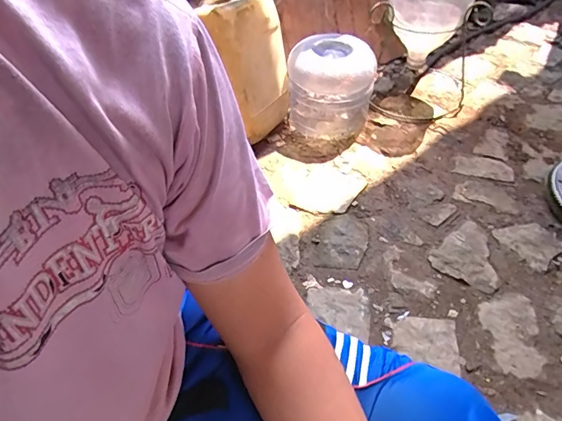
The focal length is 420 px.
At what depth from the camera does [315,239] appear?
1.059 m

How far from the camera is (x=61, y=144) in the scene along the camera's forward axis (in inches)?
8.54

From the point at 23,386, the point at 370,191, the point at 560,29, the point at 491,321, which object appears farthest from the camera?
the point at 560,29

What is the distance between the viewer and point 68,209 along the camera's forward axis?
23.5 cm

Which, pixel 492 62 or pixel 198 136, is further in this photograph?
pixel 492 62

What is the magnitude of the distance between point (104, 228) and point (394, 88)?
4.517 ft

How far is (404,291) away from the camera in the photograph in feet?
3.174

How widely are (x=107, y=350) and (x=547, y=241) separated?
1063mm

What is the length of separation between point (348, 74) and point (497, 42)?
0.745m

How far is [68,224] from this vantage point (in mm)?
239

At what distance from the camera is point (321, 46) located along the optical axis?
1.190 meters

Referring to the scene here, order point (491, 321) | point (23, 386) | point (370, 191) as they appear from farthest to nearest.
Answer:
point (370, 191), point (491, 321), point (23, 386)

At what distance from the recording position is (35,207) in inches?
8.70

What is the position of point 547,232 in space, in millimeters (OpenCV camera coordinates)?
(665, 55, 1044)

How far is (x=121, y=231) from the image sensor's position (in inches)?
10.48

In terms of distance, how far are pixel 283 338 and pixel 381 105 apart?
1173 millimetres

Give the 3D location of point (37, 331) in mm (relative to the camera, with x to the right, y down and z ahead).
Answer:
(-140, 70, 241)

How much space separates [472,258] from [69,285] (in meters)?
0.937

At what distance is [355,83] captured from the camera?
1.158 m

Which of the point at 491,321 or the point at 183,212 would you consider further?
the point at 491,321

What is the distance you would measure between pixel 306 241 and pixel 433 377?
59.6cm

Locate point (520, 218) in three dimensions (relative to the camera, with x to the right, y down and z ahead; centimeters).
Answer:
(61.7, 2.1, 107.6)

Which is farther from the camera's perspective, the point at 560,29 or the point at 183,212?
the point at 560,29
